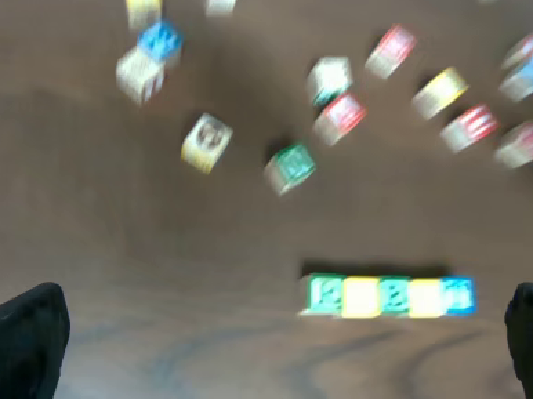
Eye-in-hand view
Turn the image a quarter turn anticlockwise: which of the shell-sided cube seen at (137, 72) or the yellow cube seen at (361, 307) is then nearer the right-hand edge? The yellow cube
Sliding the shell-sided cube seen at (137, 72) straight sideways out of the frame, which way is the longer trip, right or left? Right
